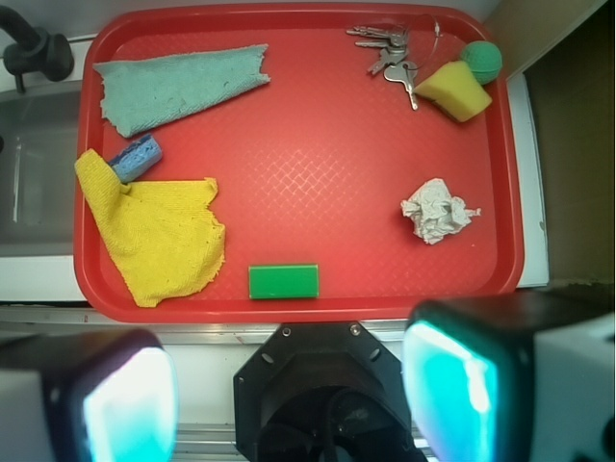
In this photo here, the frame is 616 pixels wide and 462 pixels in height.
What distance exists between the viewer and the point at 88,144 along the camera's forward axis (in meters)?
0.286

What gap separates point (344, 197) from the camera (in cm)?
29.9

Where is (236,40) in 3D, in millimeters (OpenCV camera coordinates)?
(-56, -195, 309)

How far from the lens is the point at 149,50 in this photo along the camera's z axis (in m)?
0.307

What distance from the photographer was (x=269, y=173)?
299 millimetres

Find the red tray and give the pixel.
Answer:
(318, 125)

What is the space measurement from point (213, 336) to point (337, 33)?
1.049 ft

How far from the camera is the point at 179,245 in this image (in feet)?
0.937

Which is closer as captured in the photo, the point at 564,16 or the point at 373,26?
the point at 564,16

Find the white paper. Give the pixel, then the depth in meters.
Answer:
(436, 209), 0.257 meters

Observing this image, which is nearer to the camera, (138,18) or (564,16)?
(564,16)

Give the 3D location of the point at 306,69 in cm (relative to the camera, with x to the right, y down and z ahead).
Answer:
(1.4, -16.3, 30.8)

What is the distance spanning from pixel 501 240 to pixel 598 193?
0.290 feet

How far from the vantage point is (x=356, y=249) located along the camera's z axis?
11.64 inches

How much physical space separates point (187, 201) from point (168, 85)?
11.8 centimetres

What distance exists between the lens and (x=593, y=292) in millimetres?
253

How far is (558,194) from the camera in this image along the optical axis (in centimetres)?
29.0

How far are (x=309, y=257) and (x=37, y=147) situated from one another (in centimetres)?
29.5
